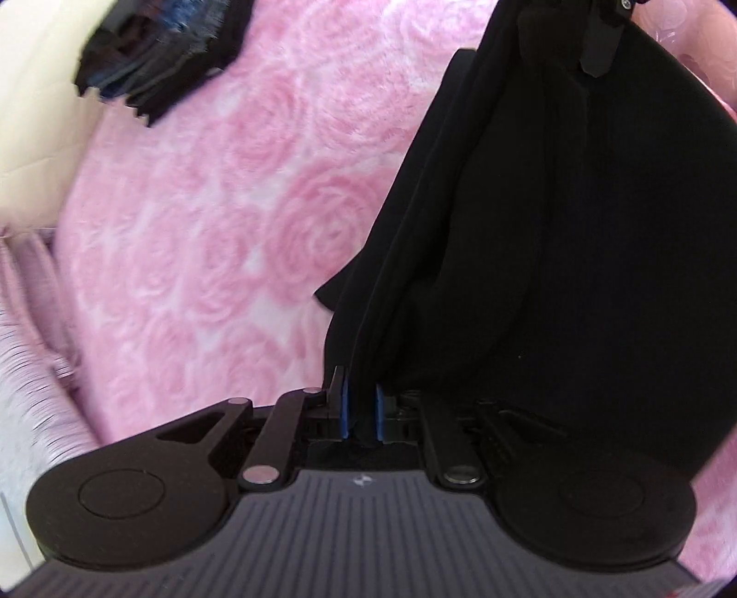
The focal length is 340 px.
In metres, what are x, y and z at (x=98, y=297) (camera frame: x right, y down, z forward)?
(-0.465, 0.006, 0.467)

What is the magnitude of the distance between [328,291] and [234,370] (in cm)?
13.0

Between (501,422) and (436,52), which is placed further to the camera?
(436,52)

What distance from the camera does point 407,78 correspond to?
0.799 feet

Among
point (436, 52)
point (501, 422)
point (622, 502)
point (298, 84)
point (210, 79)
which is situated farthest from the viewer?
point (210, 79)

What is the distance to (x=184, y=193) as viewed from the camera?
0.37 metres

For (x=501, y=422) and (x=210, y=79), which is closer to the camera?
(x=501, y=422)

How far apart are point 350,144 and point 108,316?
0.47 metres

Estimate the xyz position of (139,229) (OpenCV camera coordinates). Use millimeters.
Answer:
(-327, -94, 414)

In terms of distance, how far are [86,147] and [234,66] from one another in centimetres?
56.3

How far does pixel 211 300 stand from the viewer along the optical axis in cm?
32.5

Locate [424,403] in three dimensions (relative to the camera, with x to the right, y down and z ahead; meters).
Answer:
(0.018, 0.032, 0.096)

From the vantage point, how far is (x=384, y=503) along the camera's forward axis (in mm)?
52

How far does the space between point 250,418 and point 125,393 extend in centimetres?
46.3

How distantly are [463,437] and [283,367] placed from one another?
0.740ft

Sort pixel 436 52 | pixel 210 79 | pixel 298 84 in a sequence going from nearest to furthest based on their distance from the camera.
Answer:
pixel 436 52 → pixel 298 84 → pixel 210 79

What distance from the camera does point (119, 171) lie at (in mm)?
481

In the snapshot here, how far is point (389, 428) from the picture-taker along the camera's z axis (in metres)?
0.10

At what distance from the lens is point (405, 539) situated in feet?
0.14

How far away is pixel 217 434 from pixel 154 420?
0.40 m

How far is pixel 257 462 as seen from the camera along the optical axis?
63 mm

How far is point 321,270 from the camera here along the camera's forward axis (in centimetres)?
26.7
